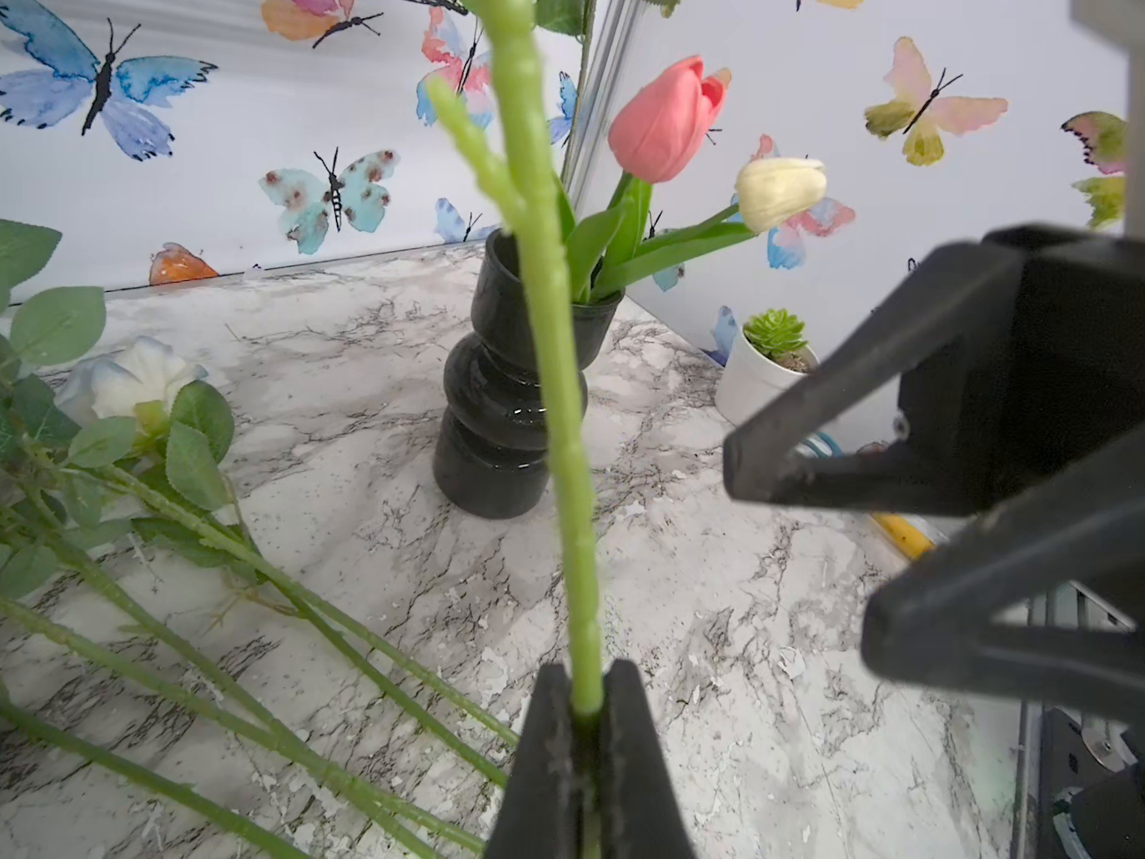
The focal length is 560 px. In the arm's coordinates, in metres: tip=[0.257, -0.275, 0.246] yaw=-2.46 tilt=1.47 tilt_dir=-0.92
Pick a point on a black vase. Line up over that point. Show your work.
Black vase: pixel (492, 426)
Where the gripper would land: below the image
Error right in the image ~ -0.006 m
Error up in the image ~ 0.234 m
Image right, in the arm's axes = (cos(yaw), sin(yaw)) = (cos(-2.46), sin(-2.46)) = (-0.777, -0.630)
Image up, in the arm's axes = (-sin(yaw), cos(yaw)) = (0.630, -0.777)
Move = error right * image right + error up * image up = -0.006 * (-0.777, -0.630) + 0.234 * (0.630, -0.777) = (0.152, -0.178) m
Target = tip + move = (0.257, -0.275) + (0.152, -0.178) = (0.409, -0.453) m
Distance to move = sqrt(0.152**2 + (-0.178)**2) = 0.234 m
Lined up before moving (within 0.02 m)? 0.234 >= 0.02, so no
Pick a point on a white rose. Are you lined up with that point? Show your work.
White rose: pixel (142, 374)
Where the gripper would land: below the image
Error right in the image ~ -0.218 m
Error up in the image ~ 0.232 m
Image right, in the arm's axes = (cos(yaw), sin(yaw)) = (cos(-2.46), sin(-2.46)) = (-0.777, -0.630)
Image up, in the arm's axes = (-sin(yaw), cos(yaw)) = (0.630, -0.777)
Move = error right * image right + error up * image up = -0.218 * (-0.777, -0.630) + 0.232 * (0.630, -0.777) = (0.316, -0.043) m
Target = tip + move = (0.257, -0.275) + (0.316, -0.043) = (0.573, -0.318) m
Distance to move = sqrt(0.316**2 + (-0.043)**2) = 0.319 m
Lined up (within 0.02 m)? 0.319 >= 0.02, so no
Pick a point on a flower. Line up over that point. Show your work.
Flower: pixel (665, 120)
Where the gripper would land: below the image
Error right in the image ~ 0.015 m
Error up in the image ~ 0.165 m
Image right, in the arm's axes = (cos(yaw), sin(yaw)) = (cos(-2.46), sin(-2.46)) = (-0.777, -0.630)
Image up, in the arm's axes = (-sin(yaw), cos(yaw)) = (0.630, -0.777)
Move = error right * image right + error up * image up = 0.015 * (-0.777, -0.630) + 0.165 * (0.630, -0.777) = (0.092, -0.138) m
Target = tip + move = (0.257, -0.275) + (0.092, -0.138) = (0.349, -0.413) m
Distance to move = sqrt(0.092**2 + (-0.138)**2) = 0.166 m
Lined up before moving (within 0.02 m)? 0.166 >= 0.02, so no
